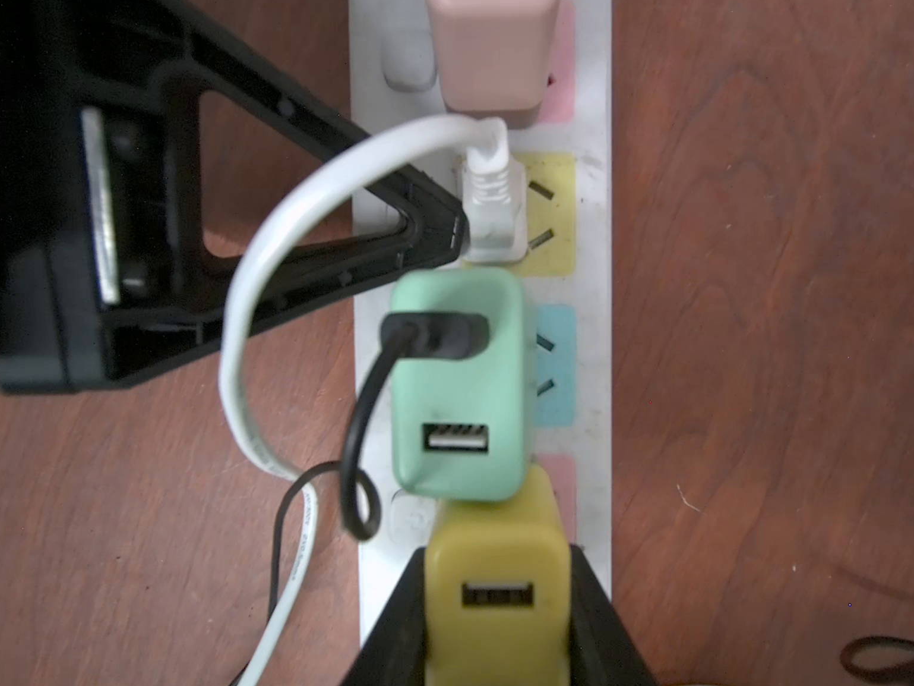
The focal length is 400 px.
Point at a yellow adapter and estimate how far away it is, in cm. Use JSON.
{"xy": [497, 556], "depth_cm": 7.0}
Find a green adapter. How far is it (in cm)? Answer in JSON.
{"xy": [461, 403], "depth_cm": 7.1}
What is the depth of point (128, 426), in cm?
14.6
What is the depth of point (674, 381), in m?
0.149
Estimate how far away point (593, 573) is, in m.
0.083
